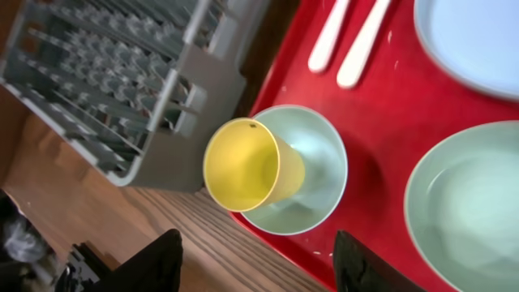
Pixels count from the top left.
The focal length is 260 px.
Ignoring left-right and up-down, how far ahead of the fingers along the approach axis is the cup at (x=253, y=163) in cm? A rough figure will do. Spell it out. seventeen centimetres
